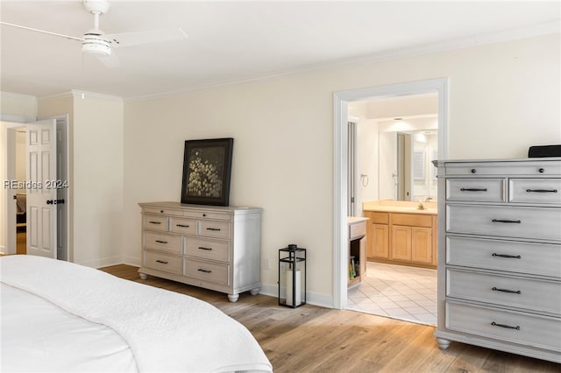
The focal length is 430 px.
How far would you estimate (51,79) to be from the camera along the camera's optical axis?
16.5 ft

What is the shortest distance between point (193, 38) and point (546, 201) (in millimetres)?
2874

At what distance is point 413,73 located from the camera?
3842mm

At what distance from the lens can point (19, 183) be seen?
8141 millimetres

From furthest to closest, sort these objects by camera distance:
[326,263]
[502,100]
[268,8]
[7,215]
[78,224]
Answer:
[7,215], [78,224], [326,263], [502,100], [268,8]

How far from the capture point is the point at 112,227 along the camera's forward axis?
20.5 ft

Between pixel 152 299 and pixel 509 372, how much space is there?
240 cm

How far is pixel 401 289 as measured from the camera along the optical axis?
5.05 m

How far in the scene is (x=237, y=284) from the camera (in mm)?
4531

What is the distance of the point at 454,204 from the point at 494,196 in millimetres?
280

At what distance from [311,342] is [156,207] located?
8.83ft

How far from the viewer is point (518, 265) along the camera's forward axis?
296 cm

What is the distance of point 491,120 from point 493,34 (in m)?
0.67

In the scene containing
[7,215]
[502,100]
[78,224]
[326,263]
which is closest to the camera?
[502,100]

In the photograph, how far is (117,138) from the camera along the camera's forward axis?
6.29 m

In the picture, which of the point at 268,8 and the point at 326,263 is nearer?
the point at 268,8

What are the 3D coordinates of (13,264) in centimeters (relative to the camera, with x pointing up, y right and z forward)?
(-52, -175, 283)

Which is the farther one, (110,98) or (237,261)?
(110,98)

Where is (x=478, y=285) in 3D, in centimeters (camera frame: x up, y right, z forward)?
(-71, 143, 311)

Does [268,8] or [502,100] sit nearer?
[268,8]

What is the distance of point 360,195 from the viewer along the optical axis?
6.58 metres

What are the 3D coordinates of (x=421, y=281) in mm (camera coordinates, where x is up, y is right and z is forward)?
(-1197, 1771, 5426)

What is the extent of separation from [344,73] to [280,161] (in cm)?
114
